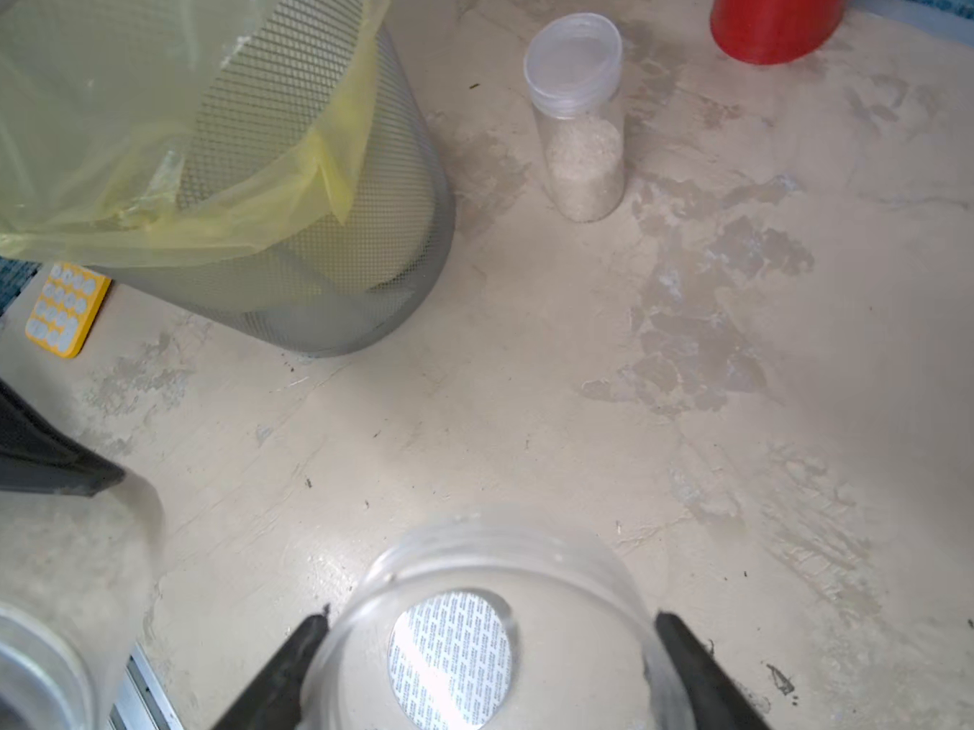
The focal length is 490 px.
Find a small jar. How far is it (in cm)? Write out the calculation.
Pixel: (576, 49)
Edges: (535, 118), (623, 116)
Size in the image = √((623 − 535)² + (118 − 116)²) = 88 px
Real size ≈ 5.3 cm
Depth = focal length × real size / size in the image = 490 × 5.3 / 88 = 29.5 cm
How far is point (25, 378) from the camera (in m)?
0.506
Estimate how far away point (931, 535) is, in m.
0.269
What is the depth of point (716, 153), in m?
0.362
